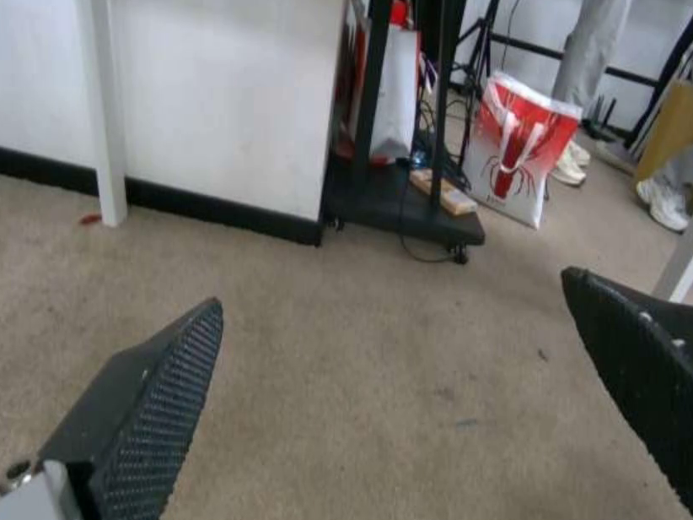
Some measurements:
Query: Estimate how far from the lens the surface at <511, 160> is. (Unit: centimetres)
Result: 124.7 cm.
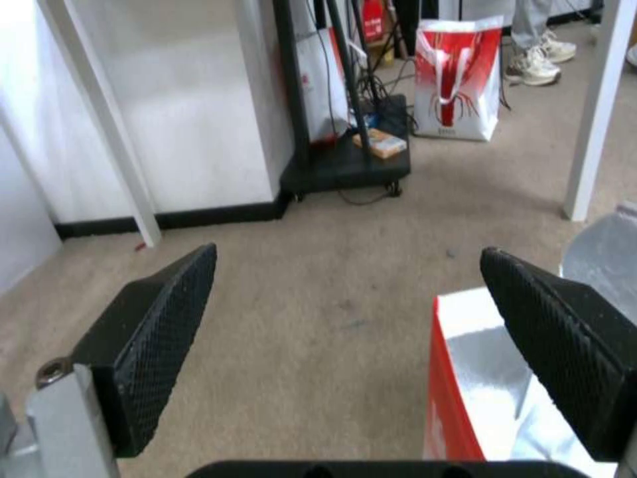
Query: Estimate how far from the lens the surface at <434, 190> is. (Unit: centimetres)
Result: 97.0 cm.
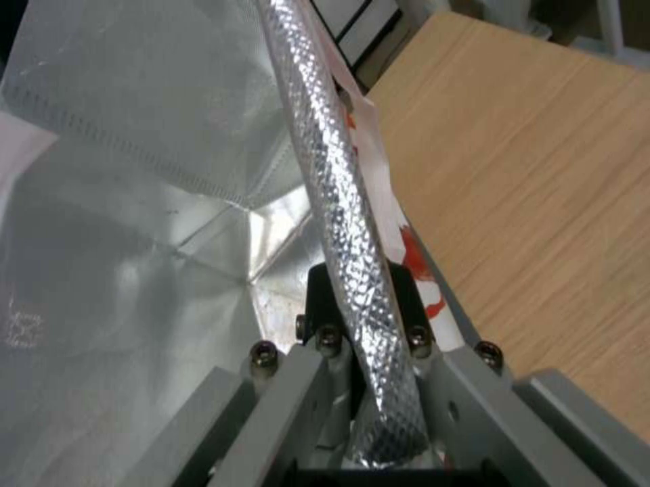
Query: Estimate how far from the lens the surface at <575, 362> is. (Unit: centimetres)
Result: 24.1 cm.
